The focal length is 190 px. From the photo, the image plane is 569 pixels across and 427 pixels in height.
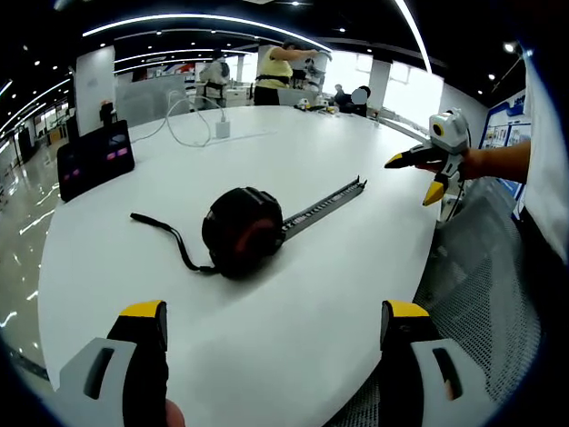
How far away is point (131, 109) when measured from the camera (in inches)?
28.05

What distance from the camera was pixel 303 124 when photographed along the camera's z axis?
86.0 cm

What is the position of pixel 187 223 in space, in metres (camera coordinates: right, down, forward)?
(-0.141, 0.015, 0.256)

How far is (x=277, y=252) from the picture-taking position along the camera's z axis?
0.791 feet

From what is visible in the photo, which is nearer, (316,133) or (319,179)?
(319,179)

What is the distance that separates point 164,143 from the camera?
1.637 feet

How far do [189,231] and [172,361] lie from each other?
175 mm

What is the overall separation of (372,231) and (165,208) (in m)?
0.344

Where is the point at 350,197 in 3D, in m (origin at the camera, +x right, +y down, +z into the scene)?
(0.128, -0.031, 0.357)

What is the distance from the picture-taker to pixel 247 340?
15.1 centimetres

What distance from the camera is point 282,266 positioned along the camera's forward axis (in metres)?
0.225

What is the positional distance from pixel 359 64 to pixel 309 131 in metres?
5.422

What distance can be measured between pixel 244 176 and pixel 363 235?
0.250 metres

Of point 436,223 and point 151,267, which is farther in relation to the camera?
point 436,223

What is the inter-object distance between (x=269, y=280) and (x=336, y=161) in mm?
416

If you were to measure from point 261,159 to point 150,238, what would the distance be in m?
0.316

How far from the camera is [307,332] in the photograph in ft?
0.538

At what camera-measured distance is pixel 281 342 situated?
0.506 feet

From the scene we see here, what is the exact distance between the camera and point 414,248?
0.274 metres

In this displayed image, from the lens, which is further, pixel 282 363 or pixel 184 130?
pixel 184 130

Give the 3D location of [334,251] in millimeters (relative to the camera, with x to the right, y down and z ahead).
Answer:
(68, 51, 253)

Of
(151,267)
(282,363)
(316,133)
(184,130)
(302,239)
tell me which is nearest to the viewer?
(282,363)

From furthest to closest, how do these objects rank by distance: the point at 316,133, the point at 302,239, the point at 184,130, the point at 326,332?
the point at 316,133
the point at 184,130
the point at 302,239
the point at 326,332
